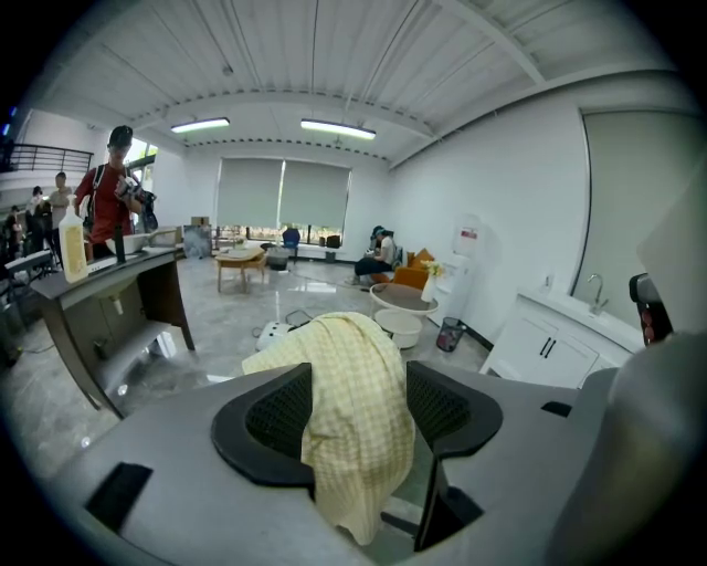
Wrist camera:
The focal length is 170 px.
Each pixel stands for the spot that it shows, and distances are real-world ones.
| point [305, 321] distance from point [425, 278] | 5.7 ft |
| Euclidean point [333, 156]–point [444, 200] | 9.6 ft |
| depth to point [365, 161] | 12.0 ft |
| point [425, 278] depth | 7.6 ft |
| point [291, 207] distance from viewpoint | 12.2 ft |
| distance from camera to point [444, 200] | 7.2 ft |
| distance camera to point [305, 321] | 5.2 ft |
